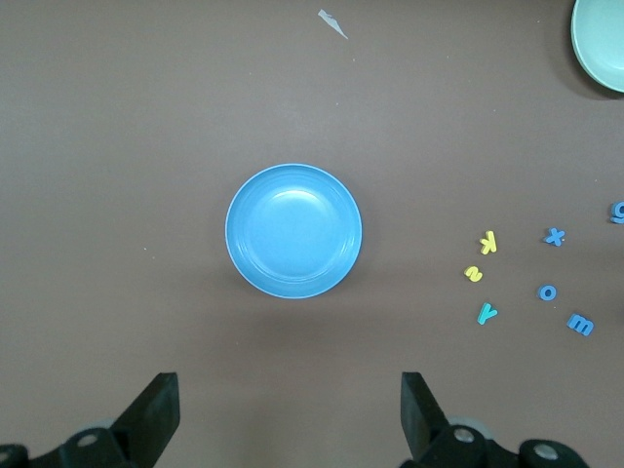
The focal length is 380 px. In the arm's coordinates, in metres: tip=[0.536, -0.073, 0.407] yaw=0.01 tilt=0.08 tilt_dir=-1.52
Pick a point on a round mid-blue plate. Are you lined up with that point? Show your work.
Round mid-blue plate: at (293, 221)
Where the gripper would land: (307, 235)
Gap right in the image: about -0.019 m
Gap up in the image: about 0.021 m
Image right, in the arm's axes = (cos(yaw), sin(yaw)) = (cos(0.01), sin(0.01)) = (1.000, 0.010)
Image up, in the arm's axes = (-sin(yaw), cos(yaw)) = (-0.010, 1.000)
Move = gap right * image right + gap up * image up = -0.019 * (1.000, 0.010) + 0.021 * (-0.010, 1.000) = (-0.019, 0.021) m
Goal = tip + move = (0.536, -0.073) + (-0.019, 0.021) = (0.517, -0.052) m
Length of the move = sqrt((-0.019)^2 + 0.021^2) = 0.028 m
Lined up (within 0.02 m)? 0.028 >= 0.02, so no
